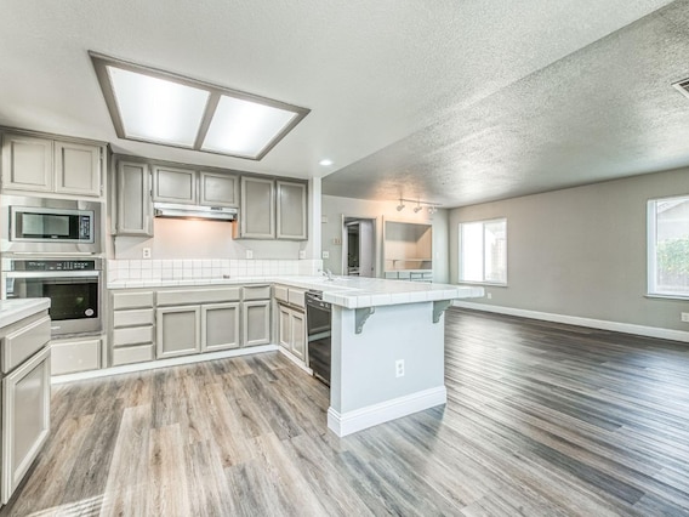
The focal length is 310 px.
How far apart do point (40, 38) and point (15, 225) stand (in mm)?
1801

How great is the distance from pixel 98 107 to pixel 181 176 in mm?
1291

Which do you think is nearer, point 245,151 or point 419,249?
point 245,151

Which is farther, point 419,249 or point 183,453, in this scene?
point 419,249

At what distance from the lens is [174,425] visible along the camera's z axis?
208 cm

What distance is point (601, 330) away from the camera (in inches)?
205

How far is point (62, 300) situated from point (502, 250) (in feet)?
24.0

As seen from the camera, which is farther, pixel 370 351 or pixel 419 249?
pixel 419 249

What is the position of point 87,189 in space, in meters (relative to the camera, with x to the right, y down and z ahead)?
(-2.42, -0.65, 2.81)

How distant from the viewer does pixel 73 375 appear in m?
2.77

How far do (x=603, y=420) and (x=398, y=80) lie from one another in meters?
2.73

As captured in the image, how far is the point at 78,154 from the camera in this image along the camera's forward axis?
110 inches

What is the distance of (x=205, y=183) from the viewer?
11.9 ft

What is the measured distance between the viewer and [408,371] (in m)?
2.32

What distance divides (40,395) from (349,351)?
1784mm

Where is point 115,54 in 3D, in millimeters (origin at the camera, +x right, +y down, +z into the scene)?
(-1255, -1118, 1643)

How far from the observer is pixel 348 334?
2.05 m

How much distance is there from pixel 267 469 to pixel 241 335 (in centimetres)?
206

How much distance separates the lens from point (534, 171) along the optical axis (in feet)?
15.4

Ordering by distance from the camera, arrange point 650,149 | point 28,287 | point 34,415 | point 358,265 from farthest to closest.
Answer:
point 358,265 > point 650,149 > point 28,287 > point 34,415

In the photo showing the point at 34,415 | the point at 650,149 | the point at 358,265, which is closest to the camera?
the point at 34,415

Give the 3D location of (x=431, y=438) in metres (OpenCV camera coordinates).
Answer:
(0.54, 1.14, 2.02)

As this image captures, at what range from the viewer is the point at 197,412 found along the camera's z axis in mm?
2274
